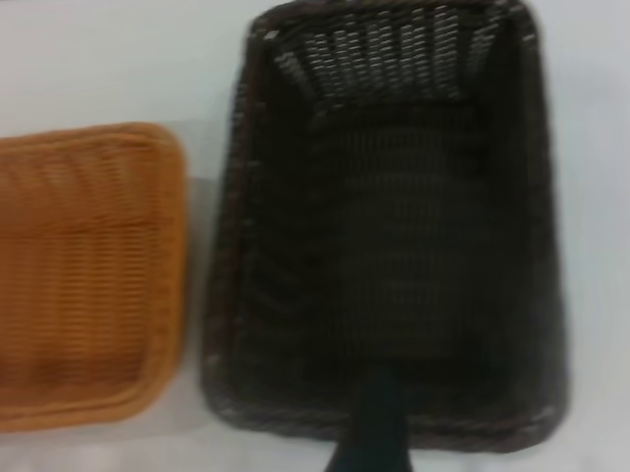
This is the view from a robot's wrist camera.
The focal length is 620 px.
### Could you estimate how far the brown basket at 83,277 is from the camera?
495 millimeters

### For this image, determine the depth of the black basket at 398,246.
444 millimeters

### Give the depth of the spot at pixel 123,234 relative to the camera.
505 millimeters

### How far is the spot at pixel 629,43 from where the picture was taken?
507 millimeters

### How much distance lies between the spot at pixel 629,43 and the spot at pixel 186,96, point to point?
373 millimeters

